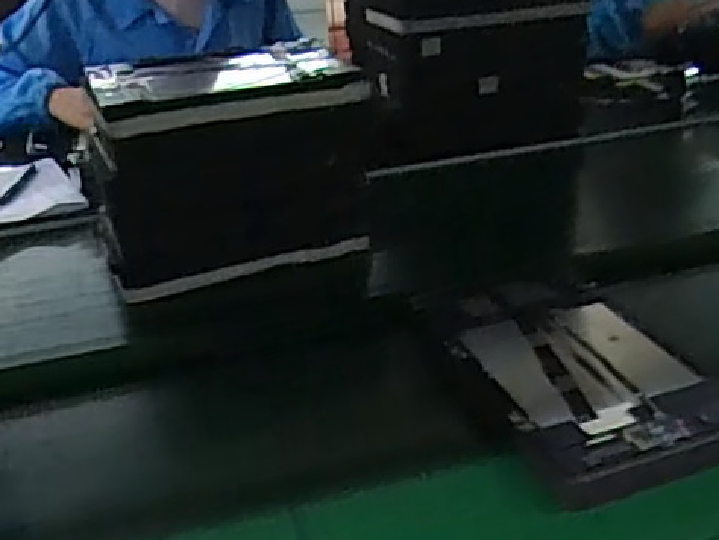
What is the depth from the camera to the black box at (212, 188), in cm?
84.3
